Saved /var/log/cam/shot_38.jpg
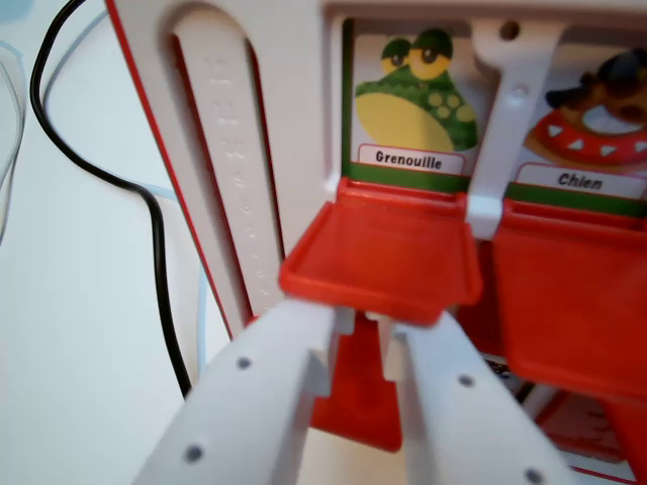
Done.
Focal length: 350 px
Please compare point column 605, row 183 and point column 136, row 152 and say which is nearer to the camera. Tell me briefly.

Going with point column 605, row 183.

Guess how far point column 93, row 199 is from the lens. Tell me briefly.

Close to 18.4 cm.

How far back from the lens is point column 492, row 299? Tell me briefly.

Approximately 7.4 cm.

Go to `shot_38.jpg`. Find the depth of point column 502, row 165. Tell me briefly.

6.1 cm from the camera.

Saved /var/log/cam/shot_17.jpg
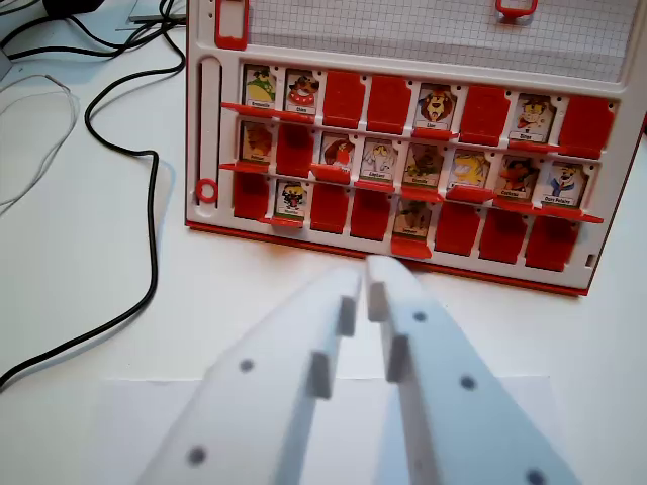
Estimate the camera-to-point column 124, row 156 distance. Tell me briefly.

34.0 cm from the camera.

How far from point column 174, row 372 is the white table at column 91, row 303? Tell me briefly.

That's roughly 8.9 cm.

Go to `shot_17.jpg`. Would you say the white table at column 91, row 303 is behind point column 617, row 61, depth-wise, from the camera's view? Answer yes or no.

Yes.

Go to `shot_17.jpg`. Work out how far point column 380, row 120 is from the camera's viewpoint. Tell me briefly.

The depth is 24.1 cm.

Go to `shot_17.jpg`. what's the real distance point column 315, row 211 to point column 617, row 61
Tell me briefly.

21.4 cm

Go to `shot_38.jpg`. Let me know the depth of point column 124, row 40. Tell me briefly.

6.6 cm, roughly.

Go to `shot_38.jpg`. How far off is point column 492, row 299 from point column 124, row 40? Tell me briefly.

It's about 8.9 cm.

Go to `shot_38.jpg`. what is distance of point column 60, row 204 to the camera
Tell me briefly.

About 18.9 cm.

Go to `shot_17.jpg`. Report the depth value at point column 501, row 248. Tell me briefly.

Maybe 25.5 cm.

